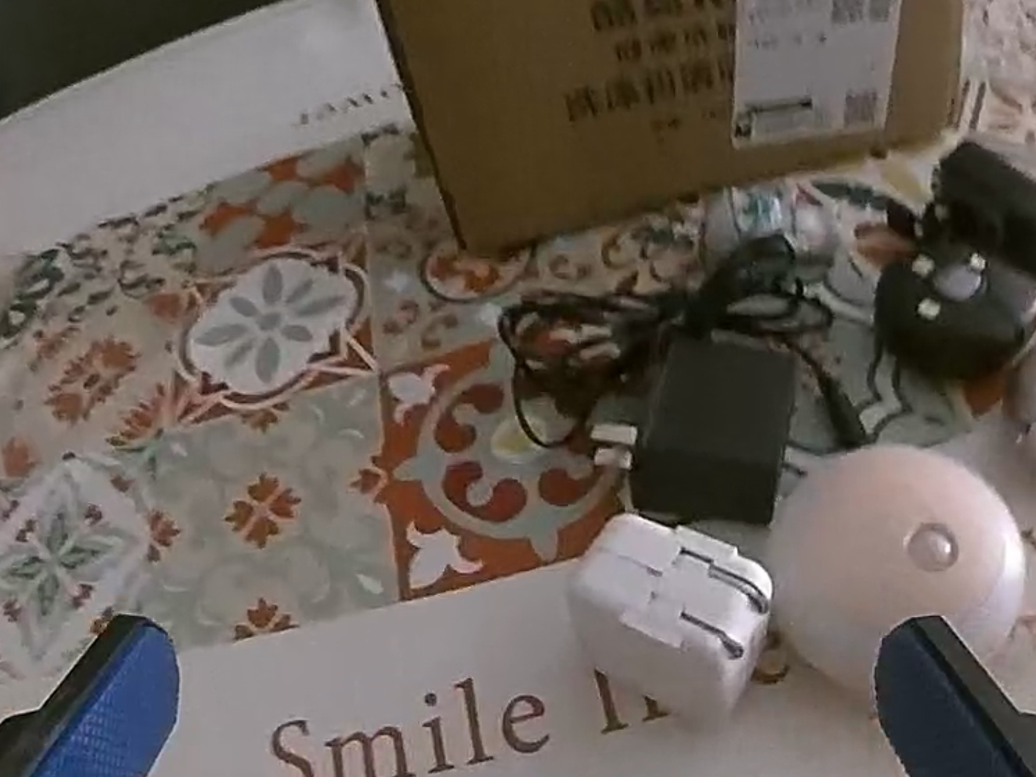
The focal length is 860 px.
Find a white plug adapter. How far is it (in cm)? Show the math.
Location: (671, 609)
Endpoints: (578, 568), (758, 658)
Size in the image = sqrt((758 - 578)^2 + (658 - 568)^2) = 201 px
Real size ≈ 4.7 cm
Distance = focal length * real size / size in the image = 860 * 4.7 / 201 = 20.1 cm
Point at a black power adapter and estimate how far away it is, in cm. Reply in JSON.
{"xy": [717, 432], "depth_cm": 23.4}
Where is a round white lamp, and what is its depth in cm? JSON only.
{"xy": [900, 560], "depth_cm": 18.9}
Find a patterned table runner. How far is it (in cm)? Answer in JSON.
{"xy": [259, 384], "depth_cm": 33.0}
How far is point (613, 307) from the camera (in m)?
0.282
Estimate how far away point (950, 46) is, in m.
0.309
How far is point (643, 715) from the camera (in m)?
0.211
